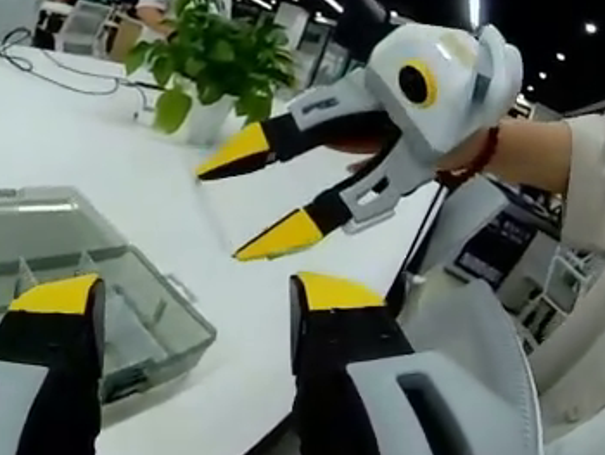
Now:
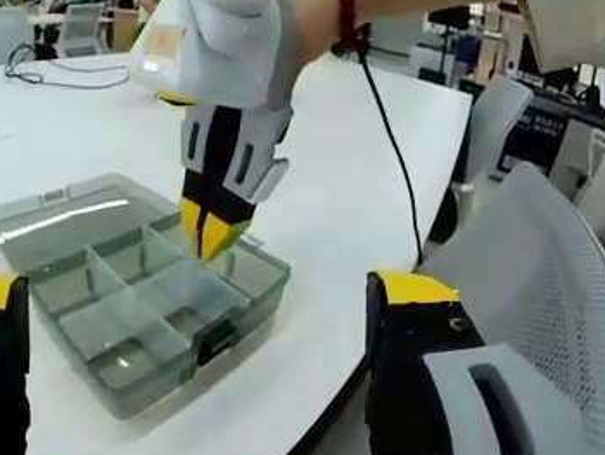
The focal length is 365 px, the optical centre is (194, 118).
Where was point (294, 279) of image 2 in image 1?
[217, 344]
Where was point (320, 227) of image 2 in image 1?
[260, 293]
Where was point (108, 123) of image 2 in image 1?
[81, 132]
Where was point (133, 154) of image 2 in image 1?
[97, 171]
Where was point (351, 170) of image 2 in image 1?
hidden
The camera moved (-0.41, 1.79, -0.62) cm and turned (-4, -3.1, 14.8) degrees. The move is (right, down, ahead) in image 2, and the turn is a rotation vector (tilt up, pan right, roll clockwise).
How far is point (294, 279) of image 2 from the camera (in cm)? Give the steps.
Match in image 1: (217, 344)
Lens distortion: too large to triangulate
Depth by eye ~ 30.0 cm
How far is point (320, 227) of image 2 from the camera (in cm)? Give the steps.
Match in image 1: (260, 293)
Lens distortion: too large to triangulate
Depth by eye ~ 38.2 cm
